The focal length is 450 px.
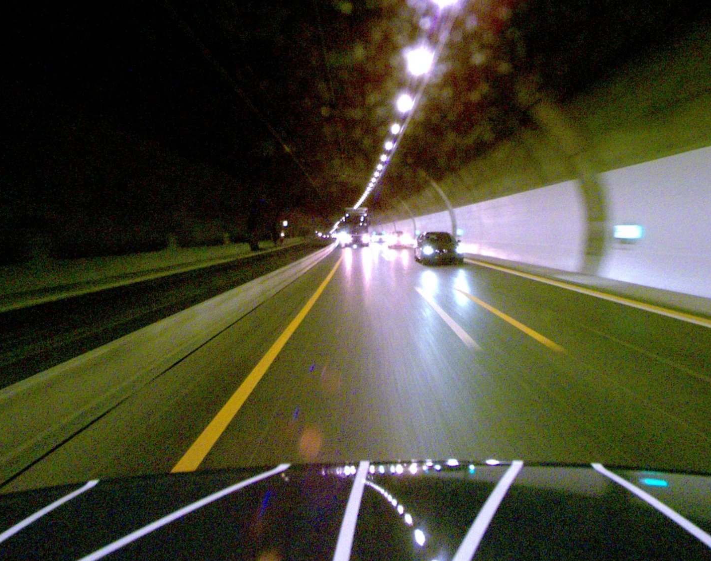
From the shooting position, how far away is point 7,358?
269 inches

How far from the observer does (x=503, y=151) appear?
17677mm

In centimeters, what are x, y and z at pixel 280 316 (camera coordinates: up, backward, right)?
(-69, -917, -145)

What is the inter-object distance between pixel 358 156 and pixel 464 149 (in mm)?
17849

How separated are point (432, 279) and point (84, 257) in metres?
12.0

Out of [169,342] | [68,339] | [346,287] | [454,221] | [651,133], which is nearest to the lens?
[169,342]

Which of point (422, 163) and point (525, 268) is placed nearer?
point (525, 268)

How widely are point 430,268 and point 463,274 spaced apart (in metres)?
2.73

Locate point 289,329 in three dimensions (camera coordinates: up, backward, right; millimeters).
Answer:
(-824, -8041, -1122)

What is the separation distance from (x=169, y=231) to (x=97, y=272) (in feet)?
22.8

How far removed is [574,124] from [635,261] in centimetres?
398

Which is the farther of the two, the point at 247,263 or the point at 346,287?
the point at 247,263

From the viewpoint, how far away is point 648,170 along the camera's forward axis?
10.3m

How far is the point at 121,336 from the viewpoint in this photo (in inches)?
316

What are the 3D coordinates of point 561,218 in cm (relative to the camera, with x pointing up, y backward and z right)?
(222, -1572, 735)

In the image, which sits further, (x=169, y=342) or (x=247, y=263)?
(x=247, y=263)

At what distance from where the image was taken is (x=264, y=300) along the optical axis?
9.97 m

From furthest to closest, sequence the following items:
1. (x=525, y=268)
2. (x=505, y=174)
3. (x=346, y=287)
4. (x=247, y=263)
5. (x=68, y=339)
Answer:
(x=247, y=263) > (x=505, y=174) > (x=525, y=268) > (x=346, y=287) > (x=68, y=339)

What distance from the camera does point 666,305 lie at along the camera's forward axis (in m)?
8.79

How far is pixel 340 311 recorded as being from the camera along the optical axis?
9.52m

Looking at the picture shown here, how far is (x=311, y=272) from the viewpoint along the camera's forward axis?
18943 millimetres

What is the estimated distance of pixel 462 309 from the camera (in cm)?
929

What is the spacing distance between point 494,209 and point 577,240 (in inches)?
347
